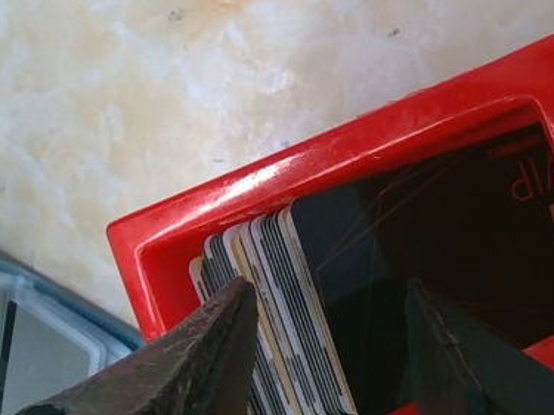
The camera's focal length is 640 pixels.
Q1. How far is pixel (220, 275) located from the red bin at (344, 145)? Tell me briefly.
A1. Close to 0.046 metres.

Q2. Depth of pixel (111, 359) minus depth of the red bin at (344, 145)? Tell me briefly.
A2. Around 0.128 metres, I think.

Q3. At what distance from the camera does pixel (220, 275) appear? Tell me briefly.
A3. The depth is 0.159 metres.

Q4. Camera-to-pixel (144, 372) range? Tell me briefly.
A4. Estimated at 0.092 metres.

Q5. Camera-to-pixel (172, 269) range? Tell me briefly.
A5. 0.165 metres or so.

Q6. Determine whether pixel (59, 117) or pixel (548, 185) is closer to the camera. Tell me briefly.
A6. Pixel (548, 185) sits closer.

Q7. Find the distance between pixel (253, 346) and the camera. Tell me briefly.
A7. Maybe 0.136 metres.

